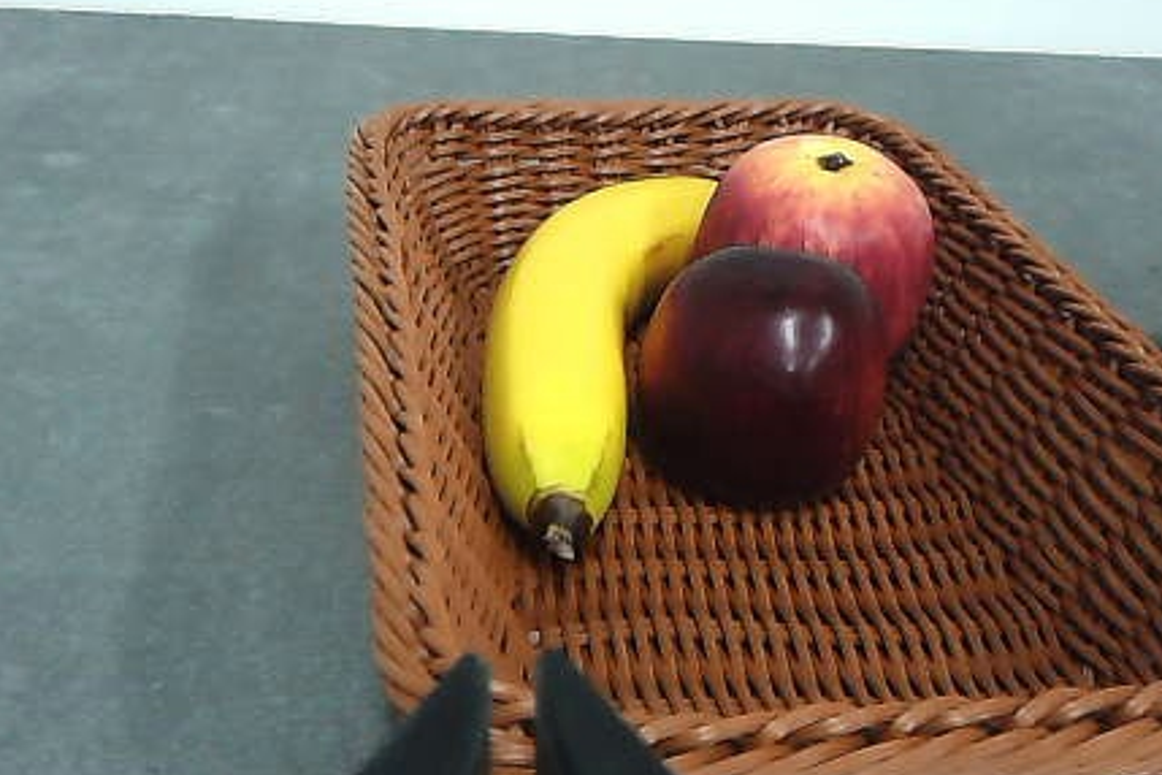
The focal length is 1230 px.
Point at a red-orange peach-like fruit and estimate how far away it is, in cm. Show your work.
Location: (832, 210)
Edges: (729, 171), (927, 278)
Size in pixels = sqrt((927 - 729)**2 + (278 - 171)**2) = 225 px
Actual size ~ 6.4 cm
Distance from the camera = focal length * actual size / size in pixels = 1230 * 6.4 / 225 = 35.0 cm
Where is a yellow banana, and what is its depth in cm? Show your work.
Location: (564, 353)
Edges: (488, 322), (625, 366)
Size in pixels = sqrt((625 - 488)**2 + (366 - 322)**2) = 144 px
Actual size ~ 4.0 cm
Distance from the camera = focal length * actual size / size in pixels = 1230 * 4.0 / 144 = 34.2 cm
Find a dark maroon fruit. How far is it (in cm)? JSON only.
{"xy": [759, 369], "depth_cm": 29.6}
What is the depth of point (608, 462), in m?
0.292
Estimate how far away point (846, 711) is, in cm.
19.6
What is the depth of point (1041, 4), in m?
0.711
